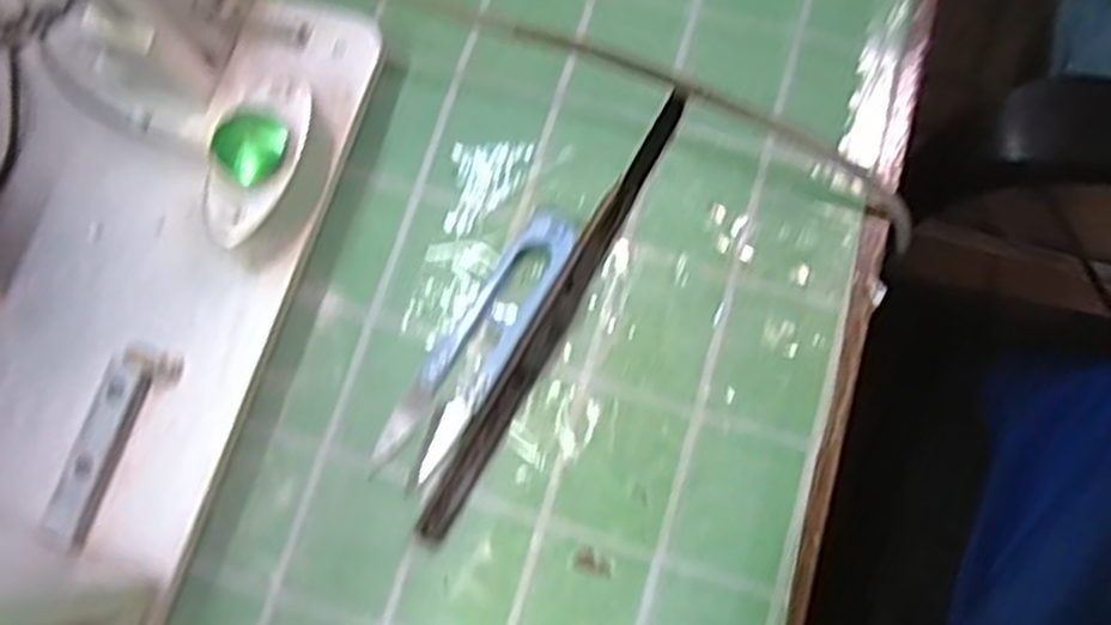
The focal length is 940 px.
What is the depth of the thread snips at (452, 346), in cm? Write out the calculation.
Edge pixels: (552, 212), (375, 474)
Real span ~ 10.6 cm
Span in pixels = sqrt((552 - 375)**2 + (474 - 212)**2) = 316 px
Distance from the camera = focal length * real span / span in pixels = 940 * 10.6 / 316 = 31.5 cm
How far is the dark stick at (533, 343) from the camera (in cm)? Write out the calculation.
Edge pixels: (684, 91), (422, 540)
Real span ~ 17.4 cm
Span in pixels = sqrt((684 - 422)**2 + (540 - 91)**2) = 520 px
Distance from the camera = focal length * real span / span in pixels = 940 * 17.4 / 520 = 31.5 cm
